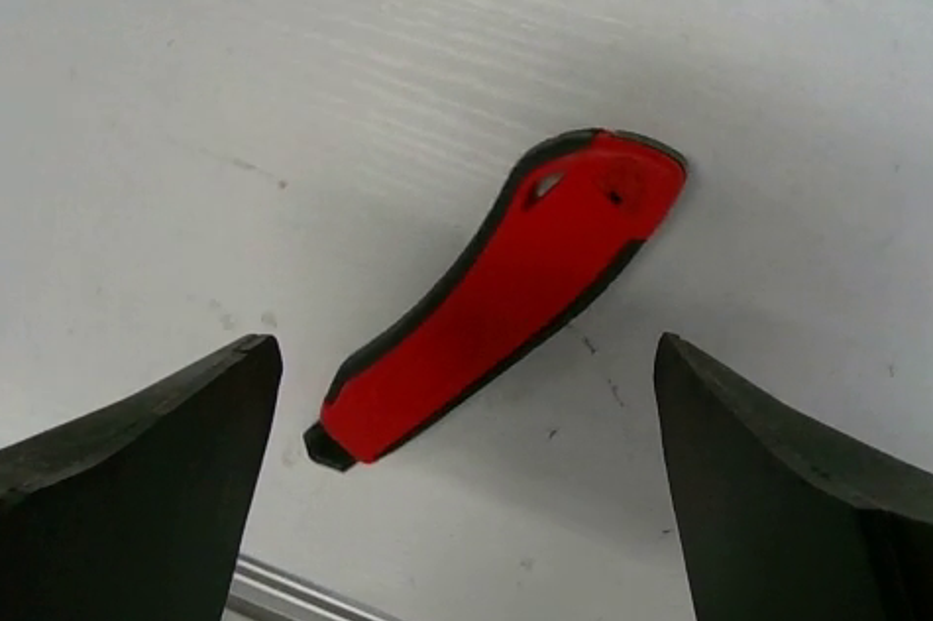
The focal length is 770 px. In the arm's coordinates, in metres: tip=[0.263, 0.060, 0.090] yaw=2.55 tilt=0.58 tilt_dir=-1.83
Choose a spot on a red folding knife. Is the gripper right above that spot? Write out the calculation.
Red folding knife: at (590, 191)
Spot straight below the gripper: (523, 254)
Error right in the picture: about 0.017 m
Error up in the picture: about 0.019 m
Picture right, in the arm's axes = (cos(yaw), sin(yaw)) = (cos(2.55), sin(2.55)) = (-0.830, 0.558)
Picture up, in the arm's axes = (-sin(yaw), cos(yaw)) = (-0.558, -0.830)
Move = error right * picture right + error up * picture up = 0.017 * (-0.830, 0.558) + 0.019 * (-0.558, -0.830) = (-0.025, -0.006) m
New position = tip + move = (0.263, 0.060) + (-0.025, -0.006) = (0.238, 0.054) m
Length of the move = sqrt((-0.025)^2 + (-0.006)^2) = 0.026 m
Lined up (within 0.02 m)? 0.026 >= 0.02, so no
